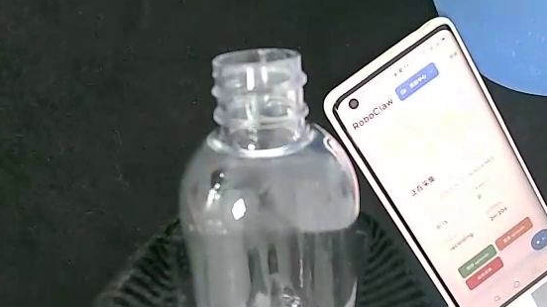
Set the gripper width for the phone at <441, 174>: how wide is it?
7.5 cm.

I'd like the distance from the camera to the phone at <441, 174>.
23.2 cm.

